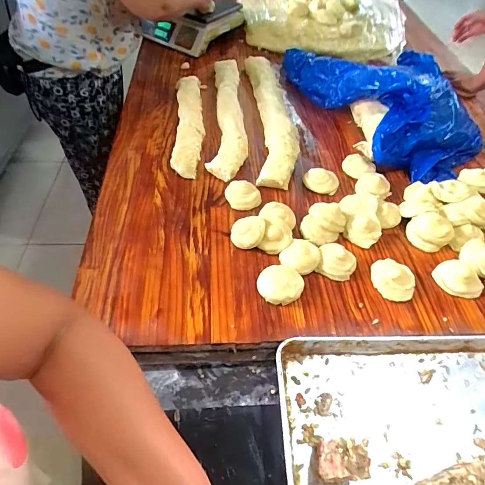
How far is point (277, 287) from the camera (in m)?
0.65
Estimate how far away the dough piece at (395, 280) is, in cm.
68.7
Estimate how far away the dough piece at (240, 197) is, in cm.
81.5
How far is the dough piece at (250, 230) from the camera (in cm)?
73.6
